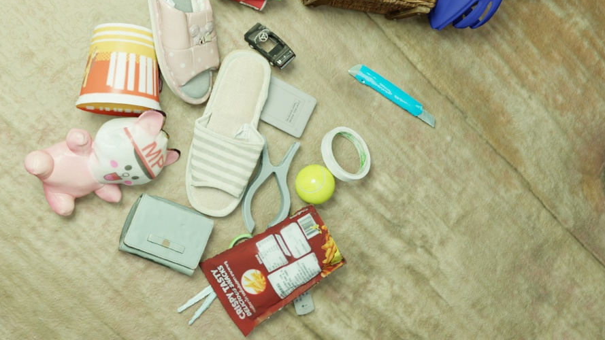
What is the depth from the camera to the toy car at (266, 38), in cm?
102.1
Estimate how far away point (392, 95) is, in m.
1.085
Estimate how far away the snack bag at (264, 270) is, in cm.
99.7
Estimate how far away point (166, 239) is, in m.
0.953
